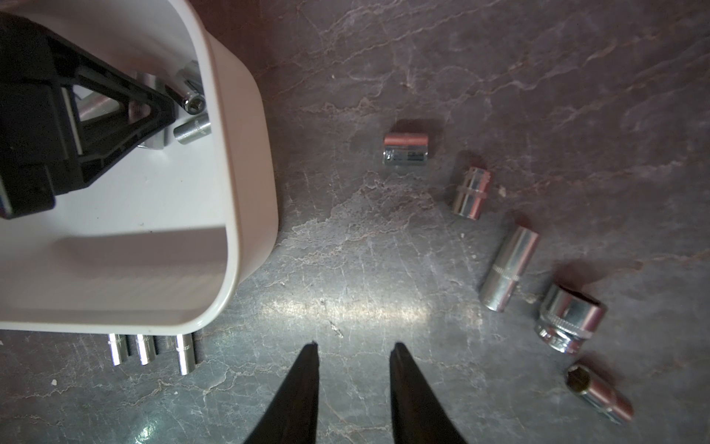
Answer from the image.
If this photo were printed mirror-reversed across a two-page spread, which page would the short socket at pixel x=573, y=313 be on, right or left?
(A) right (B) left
(B)

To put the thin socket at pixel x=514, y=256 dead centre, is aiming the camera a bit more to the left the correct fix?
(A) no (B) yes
(A)

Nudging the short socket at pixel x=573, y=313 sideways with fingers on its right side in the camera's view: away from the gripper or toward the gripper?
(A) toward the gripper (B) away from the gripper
(A)

